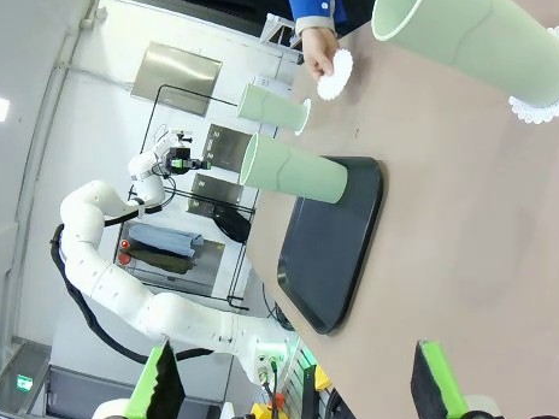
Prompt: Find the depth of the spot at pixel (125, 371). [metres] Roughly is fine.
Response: 4.33

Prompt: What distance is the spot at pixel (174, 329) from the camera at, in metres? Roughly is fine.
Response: 1.02

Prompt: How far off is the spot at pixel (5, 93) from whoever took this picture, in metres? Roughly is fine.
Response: 2.79

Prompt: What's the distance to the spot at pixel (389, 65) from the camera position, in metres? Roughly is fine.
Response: 0.65

